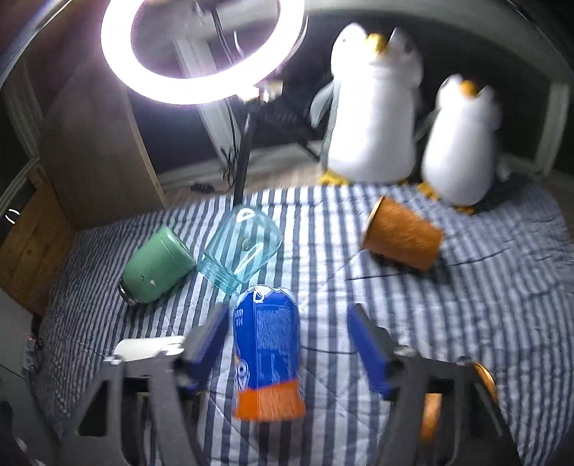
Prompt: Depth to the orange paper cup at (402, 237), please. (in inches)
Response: 8 in

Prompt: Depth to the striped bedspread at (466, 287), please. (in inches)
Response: 8 in

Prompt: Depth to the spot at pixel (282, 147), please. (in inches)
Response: 18 in

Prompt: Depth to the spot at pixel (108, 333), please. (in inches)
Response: 11 in

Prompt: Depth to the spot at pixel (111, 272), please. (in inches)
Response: 15 in

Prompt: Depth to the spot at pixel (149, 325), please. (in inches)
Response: 11 in

